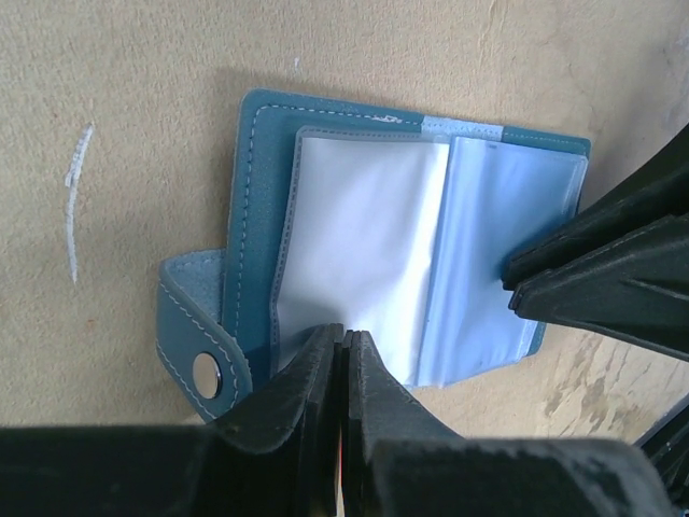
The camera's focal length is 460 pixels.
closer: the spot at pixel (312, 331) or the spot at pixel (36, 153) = The spot at pixel (36, 153)
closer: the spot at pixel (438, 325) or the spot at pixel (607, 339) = The spot at pixel (438, 325)
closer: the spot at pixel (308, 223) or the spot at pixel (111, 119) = The spot at pixel (111, 119)
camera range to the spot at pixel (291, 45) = 0.12 metres
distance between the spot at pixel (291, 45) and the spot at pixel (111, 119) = 0.05 metres
